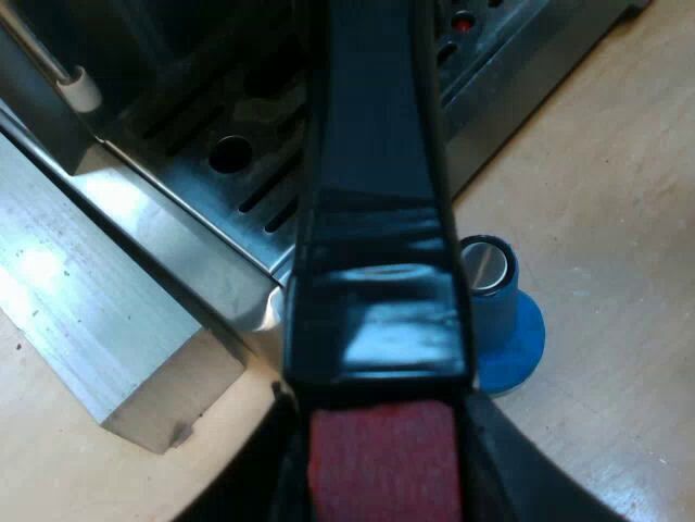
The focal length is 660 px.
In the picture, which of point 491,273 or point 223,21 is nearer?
point 491,273

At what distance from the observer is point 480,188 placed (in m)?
0.313

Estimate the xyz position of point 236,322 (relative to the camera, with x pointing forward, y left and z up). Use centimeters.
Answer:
(24.5, 4.5, -1.7)

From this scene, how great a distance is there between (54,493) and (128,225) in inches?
4.65

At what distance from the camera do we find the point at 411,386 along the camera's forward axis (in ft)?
0.290

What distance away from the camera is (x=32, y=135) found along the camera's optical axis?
0.275m

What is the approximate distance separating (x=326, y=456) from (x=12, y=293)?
0.227 meters

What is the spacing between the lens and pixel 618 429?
253 millimetres

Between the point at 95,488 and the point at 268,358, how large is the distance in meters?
0.096

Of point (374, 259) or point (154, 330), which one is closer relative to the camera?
point (374, 259)

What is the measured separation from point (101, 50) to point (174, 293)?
103 millimetres

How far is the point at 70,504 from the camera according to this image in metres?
0.278

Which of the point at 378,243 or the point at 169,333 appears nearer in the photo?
the point at 378,243

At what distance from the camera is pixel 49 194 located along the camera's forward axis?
290 millimetres

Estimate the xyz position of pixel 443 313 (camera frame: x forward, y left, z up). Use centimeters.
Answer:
(9.0, -1.2, -0.5)

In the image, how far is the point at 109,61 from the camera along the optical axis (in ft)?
0.903

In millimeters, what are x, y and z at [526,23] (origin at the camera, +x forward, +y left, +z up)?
(282, -72, 108)

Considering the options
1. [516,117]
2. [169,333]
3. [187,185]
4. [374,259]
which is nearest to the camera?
[374,259]

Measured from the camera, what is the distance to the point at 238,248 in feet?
0.831

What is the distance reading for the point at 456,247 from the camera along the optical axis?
0.307 feet

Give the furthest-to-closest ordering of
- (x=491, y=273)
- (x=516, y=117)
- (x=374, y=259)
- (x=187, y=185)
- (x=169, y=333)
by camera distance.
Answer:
1. (x=516, y=117)
2. (x=187, y=185)
3. (x=169, y=333)
4. (x=491, y=273)
5. (x=374, y=259)

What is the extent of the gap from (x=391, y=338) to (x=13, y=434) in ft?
0.884

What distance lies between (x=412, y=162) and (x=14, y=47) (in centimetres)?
21.2
